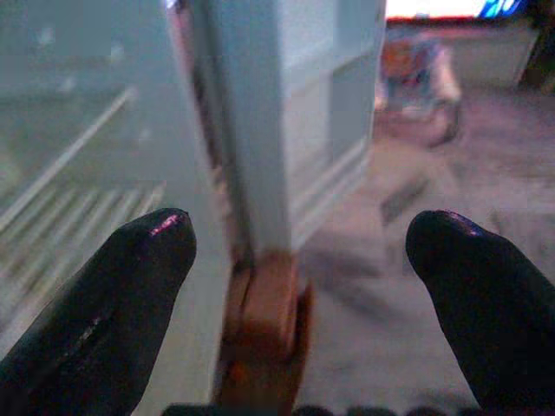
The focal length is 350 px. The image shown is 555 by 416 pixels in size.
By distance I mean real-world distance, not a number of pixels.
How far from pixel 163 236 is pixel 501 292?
74 millimetres

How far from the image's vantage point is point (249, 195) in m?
0.651

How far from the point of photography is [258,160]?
1.943ft

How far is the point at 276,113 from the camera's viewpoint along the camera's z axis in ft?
1.750

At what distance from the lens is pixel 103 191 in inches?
21.80

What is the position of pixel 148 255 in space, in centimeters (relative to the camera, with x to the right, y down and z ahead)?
(-2.9, 1.0, 7.7)

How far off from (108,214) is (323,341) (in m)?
0.595

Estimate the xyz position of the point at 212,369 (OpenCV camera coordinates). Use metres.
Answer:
(-0.110, 0.260, 0.569)

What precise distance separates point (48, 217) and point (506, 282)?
0.579m

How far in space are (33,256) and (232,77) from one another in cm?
35.5

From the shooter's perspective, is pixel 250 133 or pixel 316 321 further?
pixel 316 321

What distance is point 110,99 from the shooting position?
48.4 cm

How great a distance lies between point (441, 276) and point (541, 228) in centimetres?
128.9

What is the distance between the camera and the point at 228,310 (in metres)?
0.725

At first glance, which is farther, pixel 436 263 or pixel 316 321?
pixel 316 321

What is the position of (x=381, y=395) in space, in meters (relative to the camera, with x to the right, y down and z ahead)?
(0.221, 0.411, 0.775)

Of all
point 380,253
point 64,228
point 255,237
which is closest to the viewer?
point 64,228

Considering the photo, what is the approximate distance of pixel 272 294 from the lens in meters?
0.756

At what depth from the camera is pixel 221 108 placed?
54.1 centimetres

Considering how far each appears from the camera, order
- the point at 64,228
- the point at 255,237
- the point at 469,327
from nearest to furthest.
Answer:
the point at 469,327 < the point at 64,228 < the point at 255,237

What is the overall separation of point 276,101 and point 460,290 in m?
0.475

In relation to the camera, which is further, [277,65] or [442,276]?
[277,65]

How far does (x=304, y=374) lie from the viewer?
81.6cm
